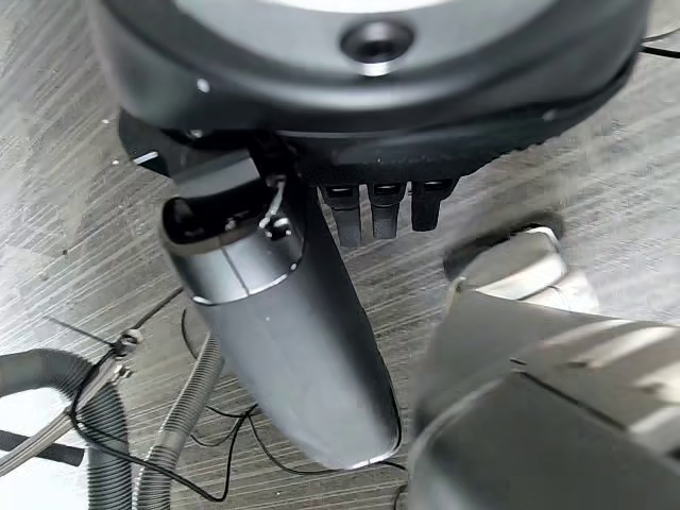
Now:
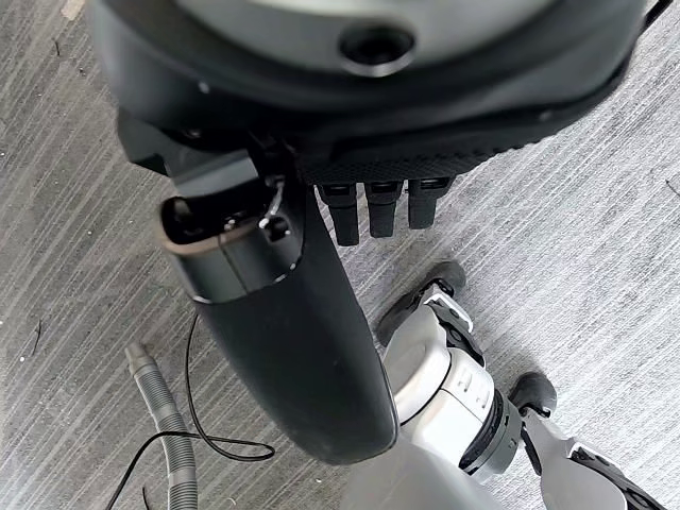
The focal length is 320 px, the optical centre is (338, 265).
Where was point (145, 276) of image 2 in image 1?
hidden
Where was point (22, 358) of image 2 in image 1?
[113, 163]
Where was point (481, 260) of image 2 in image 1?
[588, 225]
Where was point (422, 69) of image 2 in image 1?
on the gripper
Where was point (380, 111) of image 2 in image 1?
on the gripper
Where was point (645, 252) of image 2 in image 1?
out of view
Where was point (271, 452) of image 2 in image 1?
hidden
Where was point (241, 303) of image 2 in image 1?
on the gripper
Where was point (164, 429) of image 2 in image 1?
hidden
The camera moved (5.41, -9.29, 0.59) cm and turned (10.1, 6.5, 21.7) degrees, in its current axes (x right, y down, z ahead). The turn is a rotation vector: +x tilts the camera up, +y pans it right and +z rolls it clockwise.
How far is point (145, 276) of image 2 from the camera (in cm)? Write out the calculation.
Match in image 1: hidden, so can't triangulate
Depth ~ 64.4 cm
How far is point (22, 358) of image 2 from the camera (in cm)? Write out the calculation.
Match in image 1: (113, 163)
Lens distortion: small
Corrected for the turn = (113, 163) rotated by (-10.1, -6.5, -21.7) degrees = (45, 317)
Disparity in y = 317 - 358 = -41 px
Pixels from centre = 317 - 265 = 52 px
Depth = (focal length * move down - pixels from centre * move ahead) / disparity = (320 * (-9.29) - 52 * 0.59) / (-41) = (-2972.8 - 30.68) / (-41) = -3003.48 / (-41) = 73.3 cm
